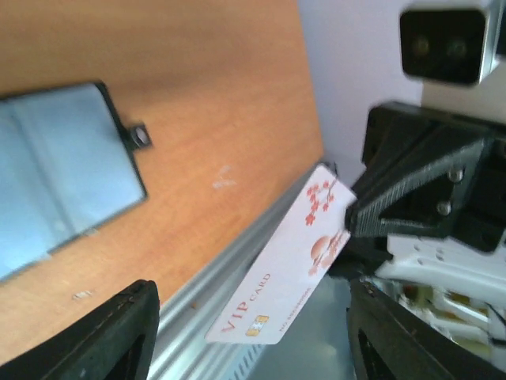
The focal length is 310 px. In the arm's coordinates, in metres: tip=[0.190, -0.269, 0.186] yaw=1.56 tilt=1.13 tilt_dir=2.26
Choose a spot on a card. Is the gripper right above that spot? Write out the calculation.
Card: at (310, 237)
Spot straight below the gripper: (16, 267)
Gap right in the image ≈ 0.052 m
Gap up in the image ≈ 0.019 m
Image right, in the arm's axes = (cos(yaw), sin(yaw)) = (cos(1.56), sin(1.56)) = (0.011, 1.000)
Image up, in the arm's axes = (-sin(yaw), cos(yaw)) = (-1.000, 0.011)
Move = gap right × image right + gap up × image up = 0.052 × (0.011, 1.000) + 0.019 × (-1.000, 0.011) = (-0.018, 0.052) m
New position = tip + move = (0.190, -0.269) + (-0.018, 0.052) = (0.172, -0.217) m
Length of the move = √((-0.018)² + 0.052²) = 0.055 m
Lined up (within 0.02 m)? 0.055 ≥ 0.02, so no
